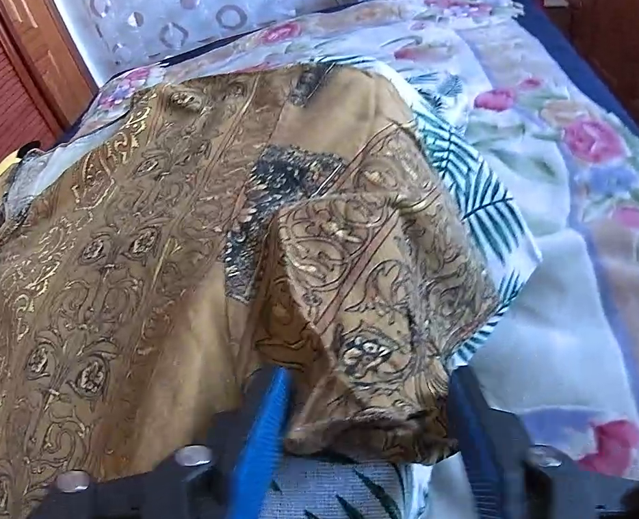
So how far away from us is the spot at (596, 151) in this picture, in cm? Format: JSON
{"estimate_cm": 51.6}
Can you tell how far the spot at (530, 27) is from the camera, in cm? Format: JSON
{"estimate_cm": 84.9}
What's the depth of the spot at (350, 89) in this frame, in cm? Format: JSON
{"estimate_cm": 23.5}
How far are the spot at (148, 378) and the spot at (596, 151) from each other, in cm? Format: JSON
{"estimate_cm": 63.5}
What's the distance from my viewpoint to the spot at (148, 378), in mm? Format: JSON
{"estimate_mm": 147}
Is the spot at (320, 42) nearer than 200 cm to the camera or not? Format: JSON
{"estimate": true}
